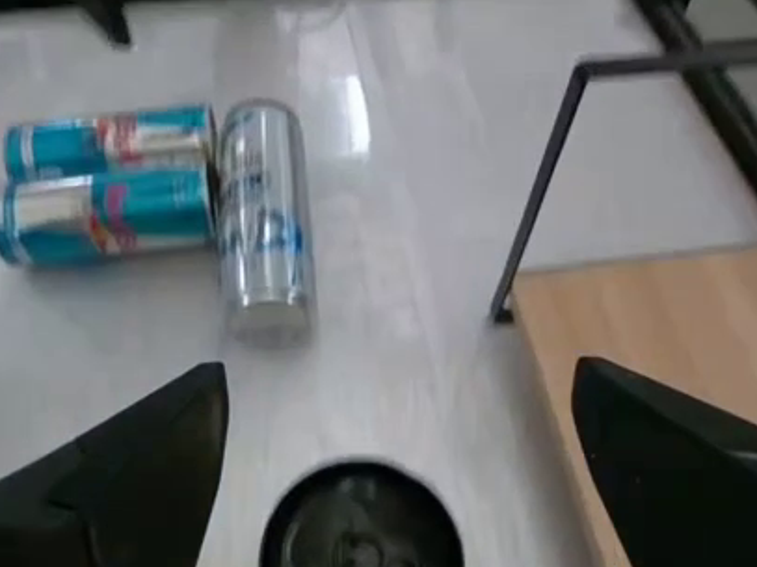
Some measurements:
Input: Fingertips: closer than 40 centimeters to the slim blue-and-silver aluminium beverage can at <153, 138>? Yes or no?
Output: Yes
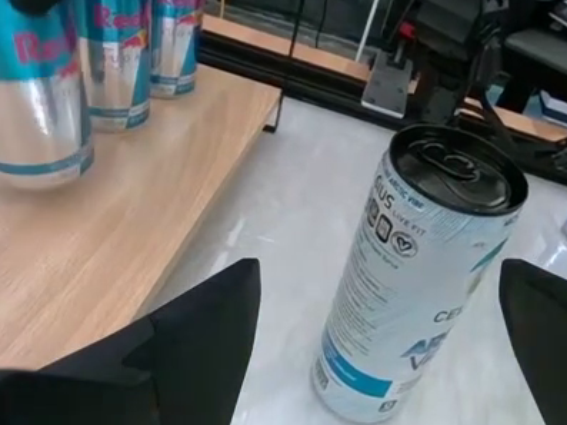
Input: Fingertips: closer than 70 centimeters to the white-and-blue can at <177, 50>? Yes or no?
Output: Yes
